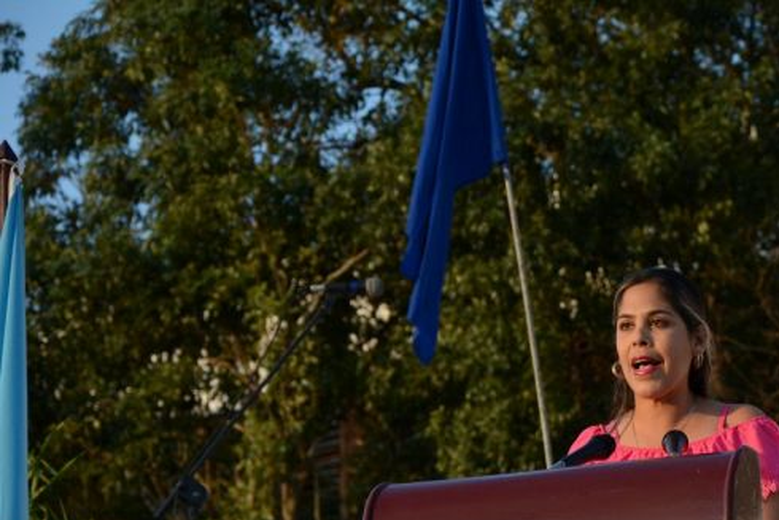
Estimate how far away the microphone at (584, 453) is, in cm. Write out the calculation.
Edge pixels: (556, 468), (608, 433)
Real size across the view: about 9.9 cm
Size in the image = sqrt((608 - 556)^2 + (468 - 433)^2) = 63 px
Focal length: about 3950 px
Distance = focal length * real size / size in the image = 3950 * 9.9 / 63 = 620.7 cm
